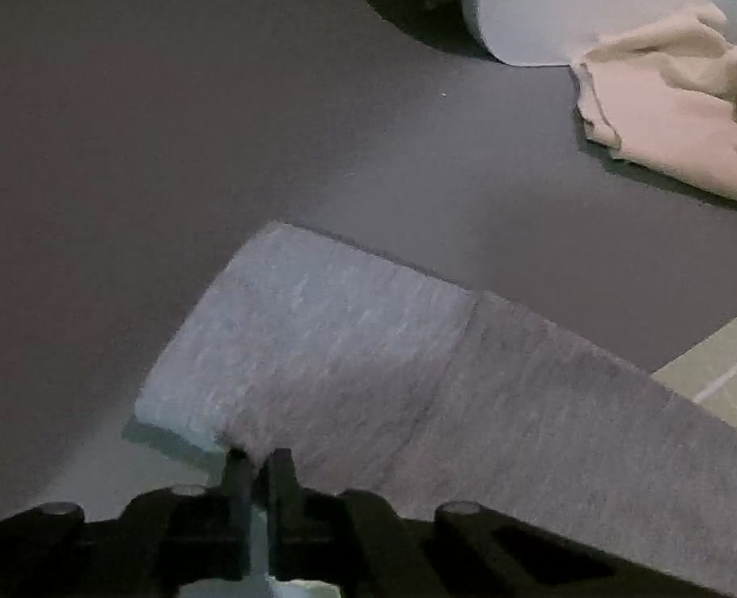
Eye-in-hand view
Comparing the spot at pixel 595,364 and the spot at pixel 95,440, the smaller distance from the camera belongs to the spot at pixel 95,440.
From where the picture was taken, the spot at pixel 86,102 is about 9.5 inches away.
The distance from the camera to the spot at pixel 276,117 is 10.1 inches.
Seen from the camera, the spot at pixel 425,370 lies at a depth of 7.6 inches.
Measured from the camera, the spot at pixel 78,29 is 10.0 inches away.
